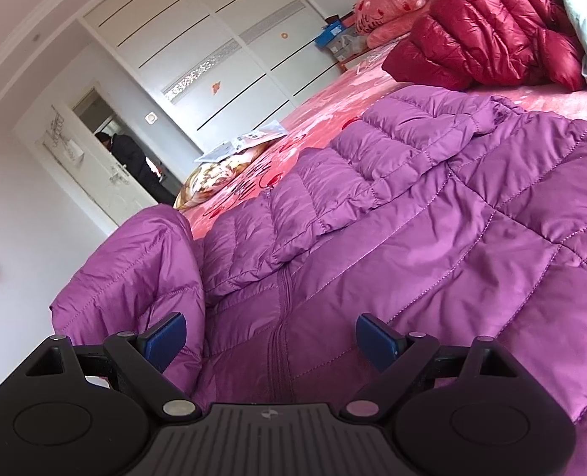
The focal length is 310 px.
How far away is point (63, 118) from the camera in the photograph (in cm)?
200.3

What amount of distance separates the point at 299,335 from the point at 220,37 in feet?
8.60

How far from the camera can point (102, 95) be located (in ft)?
7.38

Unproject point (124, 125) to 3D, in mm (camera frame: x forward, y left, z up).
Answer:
(2468, 1560, 1065)

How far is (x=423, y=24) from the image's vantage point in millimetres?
369

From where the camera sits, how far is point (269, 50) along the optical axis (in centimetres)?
227.0

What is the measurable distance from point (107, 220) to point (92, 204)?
21.4 cm

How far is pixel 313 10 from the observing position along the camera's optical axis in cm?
223.9

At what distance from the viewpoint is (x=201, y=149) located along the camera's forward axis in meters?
2.37

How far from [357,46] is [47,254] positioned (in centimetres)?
271.9

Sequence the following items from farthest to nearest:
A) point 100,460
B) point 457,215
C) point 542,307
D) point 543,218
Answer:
1. point 457,215
2. point 543,218
3. point 542,307
4. point 100,460

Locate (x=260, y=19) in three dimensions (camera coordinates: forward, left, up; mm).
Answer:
(2154, 260, 1844)

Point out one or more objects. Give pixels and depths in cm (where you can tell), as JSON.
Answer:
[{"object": "white wardrobe", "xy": [214, 60], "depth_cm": 217.0}, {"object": "jacket", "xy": [130, 278]}, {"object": "person", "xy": [126, 152], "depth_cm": 242.6}, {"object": "dark red puffer", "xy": [484, 39], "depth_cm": 30.7}]

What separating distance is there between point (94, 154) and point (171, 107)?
0.77m

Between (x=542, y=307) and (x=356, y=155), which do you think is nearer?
(x=542, y=307)

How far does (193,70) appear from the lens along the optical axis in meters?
2.15

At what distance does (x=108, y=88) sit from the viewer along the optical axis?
2.24m

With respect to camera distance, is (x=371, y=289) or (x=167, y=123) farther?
(x=167, y=123)
